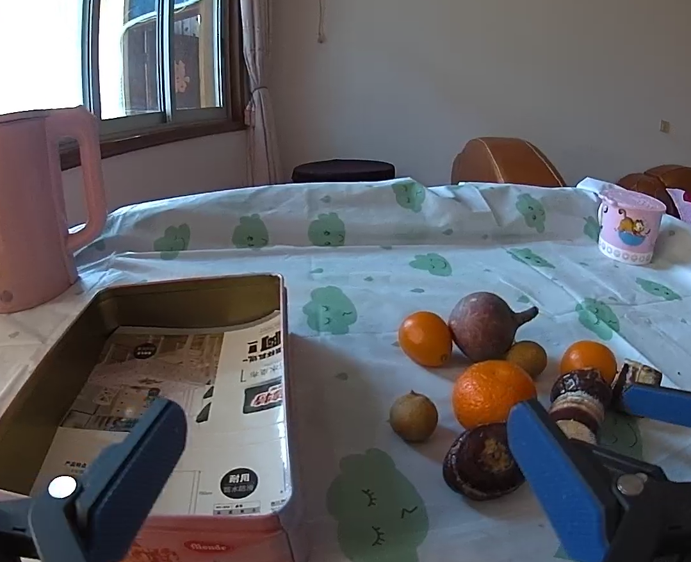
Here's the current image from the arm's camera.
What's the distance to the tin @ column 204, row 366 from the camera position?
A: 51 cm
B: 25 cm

B

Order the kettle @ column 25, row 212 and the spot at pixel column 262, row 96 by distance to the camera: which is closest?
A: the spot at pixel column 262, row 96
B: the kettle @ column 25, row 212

B

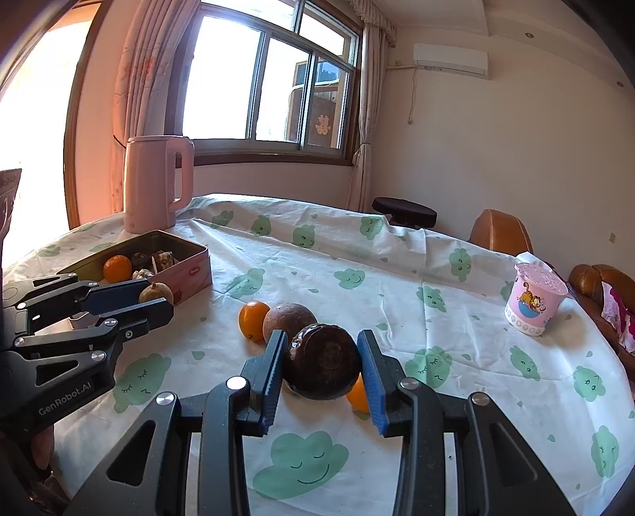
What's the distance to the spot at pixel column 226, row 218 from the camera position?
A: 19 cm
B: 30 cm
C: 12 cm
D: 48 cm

D

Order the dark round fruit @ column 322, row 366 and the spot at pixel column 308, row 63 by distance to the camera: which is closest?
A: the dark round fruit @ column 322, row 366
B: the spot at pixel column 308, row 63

A

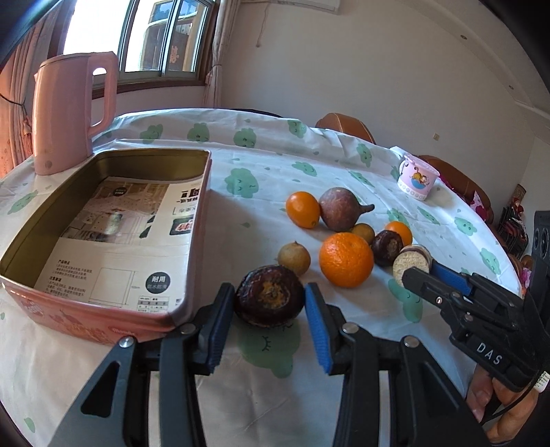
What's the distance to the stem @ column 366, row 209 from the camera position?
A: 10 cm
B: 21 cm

B

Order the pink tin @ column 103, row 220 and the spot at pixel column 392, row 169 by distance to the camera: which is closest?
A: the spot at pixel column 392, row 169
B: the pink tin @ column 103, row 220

B

